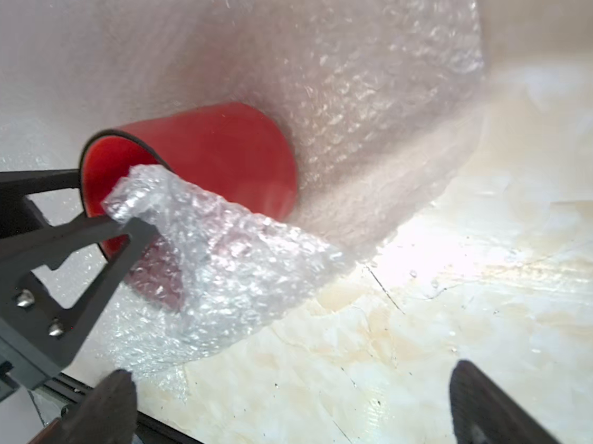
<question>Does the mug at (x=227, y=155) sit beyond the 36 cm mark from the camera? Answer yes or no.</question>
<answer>No</answer>
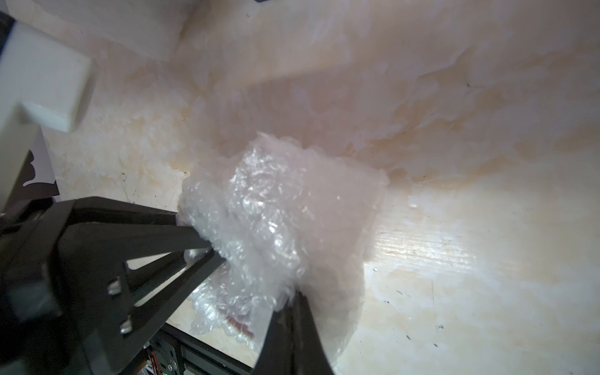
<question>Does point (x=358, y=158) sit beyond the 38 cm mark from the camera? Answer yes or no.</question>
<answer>No</answer>
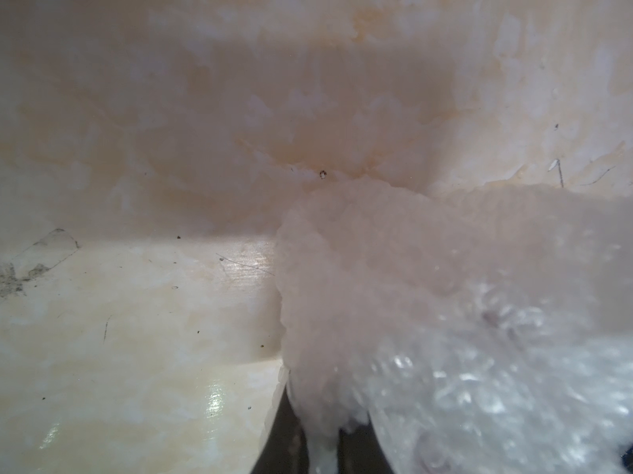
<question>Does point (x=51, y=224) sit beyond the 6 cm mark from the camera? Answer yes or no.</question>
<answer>Yes</answer>
